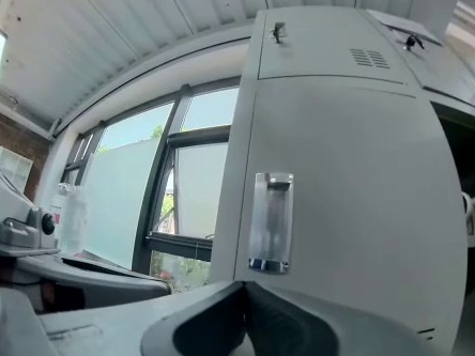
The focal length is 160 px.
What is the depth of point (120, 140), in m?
1.75
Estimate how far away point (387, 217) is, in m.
0.14
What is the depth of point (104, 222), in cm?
140.3
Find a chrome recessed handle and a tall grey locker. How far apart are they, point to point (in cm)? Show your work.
Chrome recessed handle: pixel (271, 223), depth ~ 16.8 cm
Tall grey locker: pixel (353, 173), depth ~ 15.9 cm
Offset in the image plane ~ 10.8 cm
Depth offset = 16.8 - 15.9 = 0.9 cm
Straight-line distance = sqrt(offset in the image plane**2 + depth offset**2) = sqrt(10.8**2 + 0.9**2) = 10.8 cm
